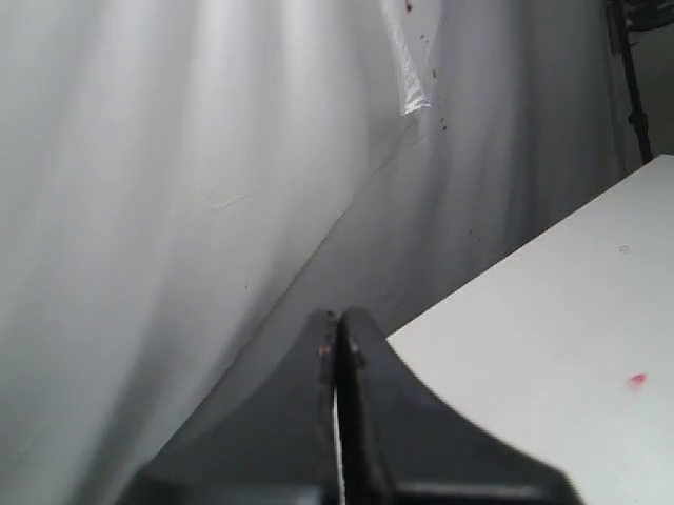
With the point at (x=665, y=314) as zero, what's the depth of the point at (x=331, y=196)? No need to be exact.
13in
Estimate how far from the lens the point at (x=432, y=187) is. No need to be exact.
43in
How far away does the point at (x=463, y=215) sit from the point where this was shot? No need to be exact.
45in
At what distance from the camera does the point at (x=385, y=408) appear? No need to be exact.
3in
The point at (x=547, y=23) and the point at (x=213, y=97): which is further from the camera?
the point at (x=547, y=23)
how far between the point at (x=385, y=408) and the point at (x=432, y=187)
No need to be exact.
41in
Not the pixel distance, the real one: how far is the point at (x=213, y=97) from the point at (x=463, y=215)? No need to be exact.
24in
